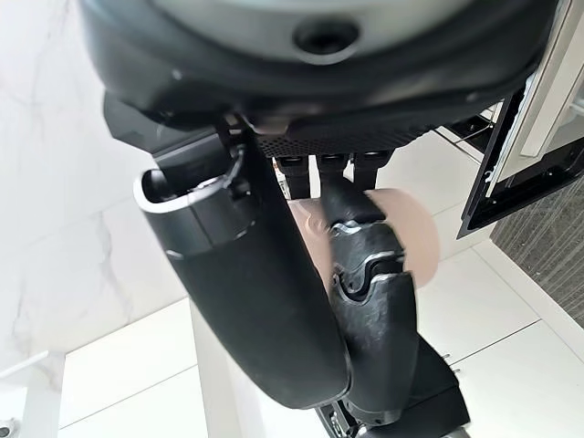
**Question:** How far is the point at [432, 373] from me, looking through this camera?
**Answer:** approx. 16.4 cm

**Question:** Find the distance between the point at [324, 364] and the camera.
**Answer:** approx. 8.6 cm

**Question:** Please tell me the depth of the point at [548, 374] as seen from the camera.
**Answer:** approx. 87.1 cm

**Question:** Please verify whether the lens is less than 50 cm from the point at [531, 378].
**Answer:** no

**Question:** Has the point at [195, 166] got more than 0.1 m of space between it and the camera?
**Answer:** no

